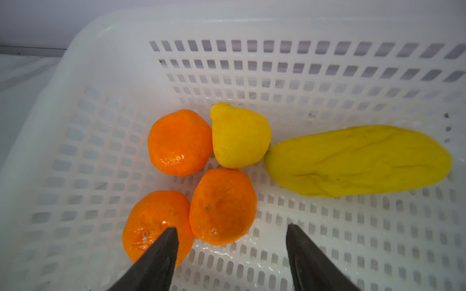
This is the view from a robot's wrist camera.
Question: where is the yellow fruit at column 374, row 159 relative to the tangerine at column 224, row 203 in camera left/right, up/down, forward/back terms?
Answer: right by 100 mm; up by 33 mm; back by 16 mm

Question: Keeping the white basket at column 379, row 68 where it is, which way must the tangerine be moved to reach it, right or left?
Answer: right

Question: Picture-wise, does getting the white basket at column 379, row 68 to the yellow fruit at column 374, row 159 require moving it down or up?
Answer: down

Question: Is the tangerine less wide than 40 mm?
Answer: no

